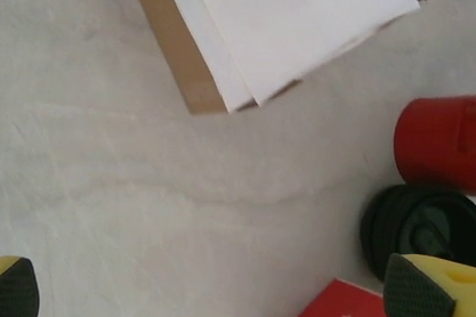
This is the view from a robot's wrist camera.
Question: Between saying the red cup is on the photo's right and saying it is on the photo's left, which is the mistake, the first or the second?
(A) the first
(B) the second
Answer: B

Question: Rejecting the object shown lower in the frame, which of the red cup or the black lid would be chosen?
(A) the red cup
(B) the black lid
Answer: A

